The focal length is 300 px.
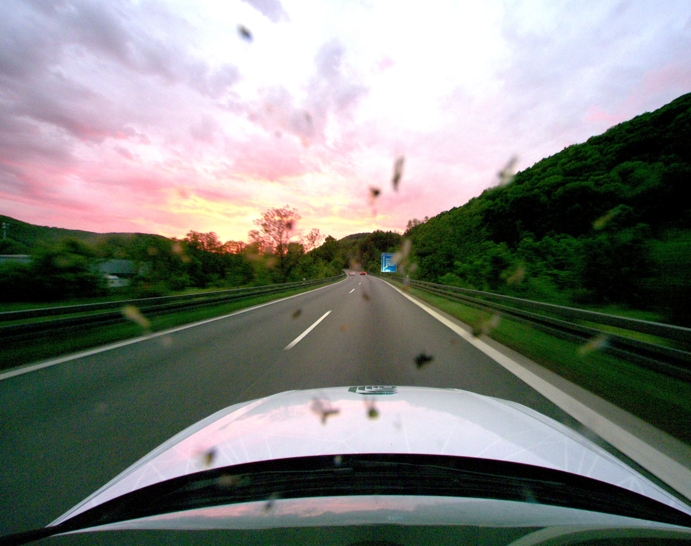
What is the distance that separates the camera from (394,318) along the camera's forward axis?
994cm

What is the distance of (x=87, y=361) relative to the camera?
5.96 m

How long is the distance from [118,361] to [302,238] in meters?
44.3

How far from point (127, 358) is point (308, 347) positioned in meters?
3.39

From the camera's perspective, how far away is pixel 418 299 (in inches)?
650

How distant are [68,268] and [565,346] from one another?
73053 millimetres

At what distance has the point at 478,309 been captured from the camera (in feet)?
28.9

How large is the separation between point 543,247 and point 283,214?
65143 mm

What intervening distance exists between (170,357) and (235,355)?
1290 mm

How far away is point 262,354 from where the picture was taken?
5.90 meters

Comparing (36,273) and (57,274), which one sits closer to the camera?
(36,273)

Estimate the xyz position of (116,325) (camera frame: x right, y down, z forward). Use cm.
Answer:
(-636, 146, 881)

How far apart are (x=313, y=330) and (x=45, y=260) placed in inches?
2657

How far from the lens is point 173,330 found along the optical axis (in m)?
9.18

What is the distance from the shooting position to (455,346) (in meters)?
6.02

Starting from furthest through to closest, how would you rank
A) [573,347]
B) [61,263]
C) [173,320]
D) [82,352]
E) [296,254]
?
[61,263] > [296,254] > [173,320] > [82,352] > [573,347]

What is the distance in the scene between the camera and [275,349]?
629 cm

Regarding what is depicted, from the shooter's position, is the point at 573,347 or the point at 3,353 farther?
the point at 3,353

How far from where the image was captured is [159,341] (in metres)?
7.51

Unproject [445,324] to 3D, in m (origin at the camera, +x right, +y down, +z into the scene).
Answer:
(2.96, 1.48, 8.48)

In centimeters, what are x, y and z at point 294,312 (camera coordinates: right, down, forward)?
(-207, 163, 1263)

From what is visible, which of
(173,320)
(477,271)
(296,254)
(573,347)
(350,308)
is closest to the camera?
(573,347)

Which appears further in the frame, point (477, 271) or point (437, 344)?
point (477, 271)
